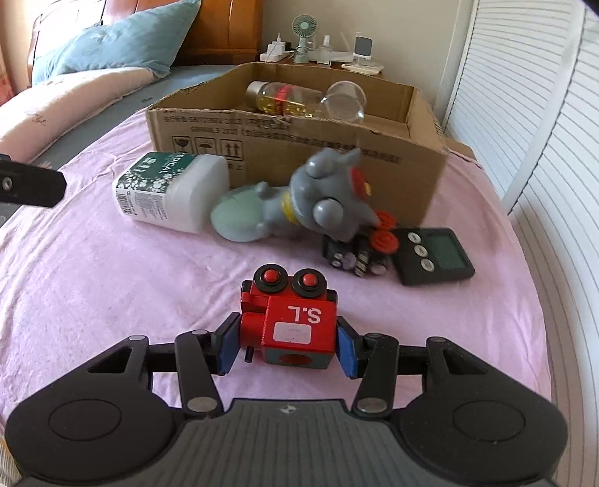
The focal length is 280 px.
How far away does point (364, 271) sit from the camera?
19.1cm

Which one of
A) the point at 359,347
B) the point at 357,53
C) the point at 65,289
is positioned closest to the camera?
the point at 359,347

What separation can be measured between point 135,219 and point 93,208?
0.07 meters

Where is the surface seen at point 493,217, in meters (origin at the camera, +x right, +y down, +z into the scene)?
(0.209, -0.030, 0.257)

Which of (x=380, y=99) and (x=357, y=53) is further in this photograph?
(x=357, y=53)

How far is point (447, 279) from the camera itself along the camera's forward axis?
19.5 cm

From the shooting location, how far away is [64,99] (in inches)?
19.39

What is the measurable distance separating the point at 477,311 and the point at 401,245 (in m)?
0.08

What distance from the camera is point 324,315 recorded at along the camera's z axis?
12.5 centimetres

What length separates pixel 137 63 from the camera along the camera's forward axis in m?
0.76

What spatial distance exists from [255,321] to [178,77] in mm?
1044

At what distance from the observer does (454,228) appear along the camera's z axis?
24.6 cm

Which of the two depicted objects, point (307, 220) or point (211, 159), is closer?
point (307, 220)

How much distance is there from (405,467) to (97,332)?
187mm

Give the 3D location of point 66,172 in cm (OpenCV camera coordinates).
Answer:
(-29.9, -9.6, 27.4)

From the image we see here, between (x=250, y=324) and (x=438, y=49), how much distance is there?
1.34 m

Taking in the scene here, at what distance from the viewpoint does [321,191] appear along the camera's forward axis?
16.3 centimetres

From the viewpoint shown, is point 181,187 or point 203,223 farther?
point 203,223

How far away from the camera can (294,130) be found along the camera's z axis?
196mm

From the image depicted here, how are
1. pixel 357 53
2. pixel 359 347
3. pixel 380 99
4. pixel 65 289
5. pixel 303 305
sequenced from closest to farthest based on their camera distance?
pixel 359 347 → pixel 303 305 → pixel 65 289 → pixel 380 99 → pixel 357 53

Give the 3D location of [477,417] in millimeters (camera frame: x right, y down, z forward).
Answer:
(40, 38, 46)

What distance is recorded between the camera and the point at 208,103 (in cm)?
29.9

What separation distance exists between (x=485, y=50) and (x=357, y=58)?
495 millimetres
